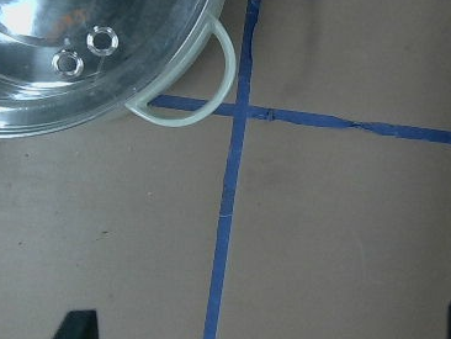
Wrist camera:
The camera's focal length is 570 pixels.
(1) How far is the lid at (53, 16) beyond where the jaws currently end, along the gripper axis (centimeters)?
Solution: 23.6 cm
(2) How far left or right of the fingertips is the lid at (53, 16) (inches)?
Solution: left by 5.2 in
